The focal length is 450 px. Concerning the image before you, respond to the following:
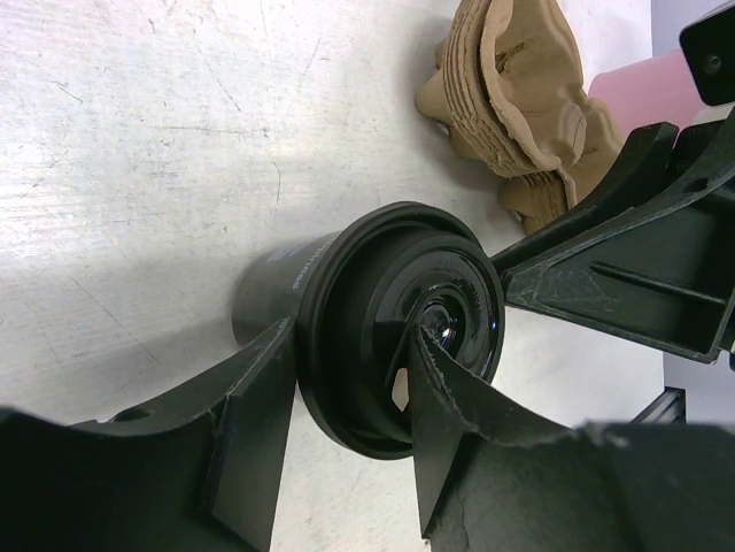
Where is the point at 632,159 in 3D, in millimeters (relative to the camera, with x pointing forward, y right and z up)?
(209, 125, 57)

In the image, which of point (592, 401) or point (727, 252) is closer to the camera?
point (727, 252)

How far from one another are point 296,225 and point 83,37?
0.387 feet

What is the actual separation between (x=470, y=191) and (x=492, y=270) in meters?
0.178

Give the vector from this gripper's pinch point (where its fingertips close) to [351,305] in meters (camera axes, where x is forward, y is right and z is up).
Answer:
(-0.015, 0.001, 0.010)

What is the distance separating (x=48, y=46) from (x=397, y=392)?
0.588 feet

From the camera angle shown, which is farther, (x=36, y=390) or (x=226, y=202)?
(x=226, y=202)

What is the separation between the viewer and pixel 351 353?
131 millimetres

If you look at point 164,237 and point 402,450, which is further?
point 164,237

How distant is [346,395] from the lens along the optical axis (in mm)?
135

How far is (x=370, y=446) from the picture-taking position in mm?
143

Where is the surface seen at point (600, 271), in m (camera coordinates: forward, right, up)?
(0.174, 0.091, 0.004)

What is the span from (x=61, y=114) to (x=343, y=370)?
0.146 meters

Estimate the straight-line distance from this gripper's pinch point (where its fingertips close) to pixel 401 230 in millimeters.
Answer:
38

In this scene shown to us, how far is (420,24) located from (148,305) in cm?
24.0

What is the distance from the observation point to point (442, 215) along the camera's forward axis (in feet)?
0.533

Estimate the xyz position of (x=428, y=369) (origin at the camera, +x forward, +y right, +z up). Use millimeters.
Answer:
(101, 14, -20)

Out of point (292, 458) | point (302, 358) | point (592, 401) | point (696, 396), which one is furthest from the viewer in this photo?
point (696, 396)

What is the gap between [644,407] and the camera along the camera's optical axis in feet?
1.885

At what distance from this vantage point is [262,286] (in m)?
0.196

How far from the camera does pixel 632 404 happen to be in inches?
21.54

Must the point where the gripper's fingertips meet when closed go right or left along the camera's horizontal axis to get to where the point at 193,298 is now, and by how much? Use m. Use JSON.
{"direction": "left", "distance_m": 0.073}

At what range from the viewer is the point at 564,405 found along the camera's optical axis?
433mm

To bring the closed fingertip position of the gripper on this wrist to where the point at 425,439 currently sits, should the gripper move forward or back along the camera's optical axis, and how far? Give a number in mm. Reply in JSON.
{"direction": "back", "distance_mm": 56}

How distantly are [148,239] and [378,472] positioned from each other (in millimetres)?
191

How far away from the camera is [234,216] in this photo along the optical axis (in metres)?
0.216

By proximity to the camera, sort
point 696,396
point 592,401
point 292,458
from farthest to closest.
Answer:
point 696,396 > point 592,401 > point 292,458
